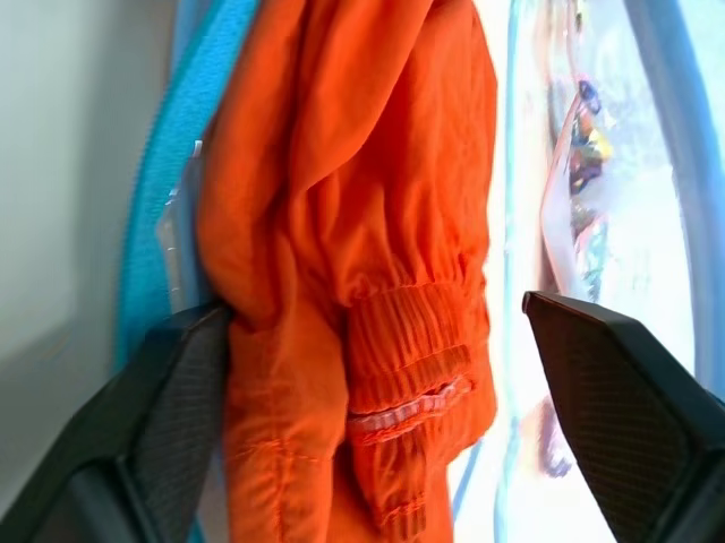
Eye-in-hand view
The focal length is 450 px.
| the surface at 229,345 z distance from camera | 0.09 m |
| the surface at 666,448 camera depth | 0.06 m |
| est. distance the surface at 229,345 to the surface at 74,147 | 0.05 m |
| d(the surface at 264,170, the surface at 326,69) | 0.02 m |
